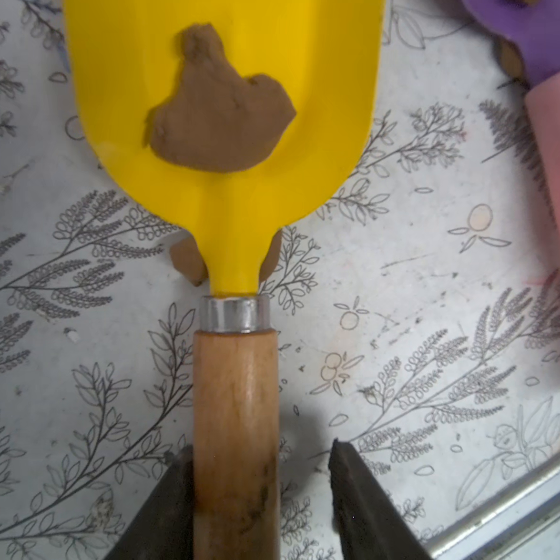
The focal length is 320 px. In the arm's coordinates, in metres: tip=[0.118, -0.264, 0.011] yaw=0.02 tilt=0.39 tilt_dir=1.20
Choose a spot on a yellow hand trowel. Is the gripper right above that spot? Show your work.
Yellow hand trowel: at (299, 34)
Where the gripper would land: (262, 457)
Gap right in the image ≈ 0.009 m
Gap up in the image ≈ 0.108 m
Image right, in the arm's axes = (cos(yaw), sin(yaw)) = (cos(0.02), sin(0.02)) = (1.000, 0.020)
Image up, in the arm's axes = (-sin(yaw), cos(yaw)) = (-0.020, 1.000)
Move = gap right · image right + gap up · image up = 0.009 · (1.000, 0.020) + 0.108 · (-0.020, 1.000) = (0.007, 0.108) m
Target = tip + move = (0.118, -0.264) + (0.007, 0.108) = (0.125, -0.156) m
Distance to move = √(0.007² + 0.108²) = 0.108 m
Lined up (within 0.02 m)? 0.108 ≥ 0.02, so no
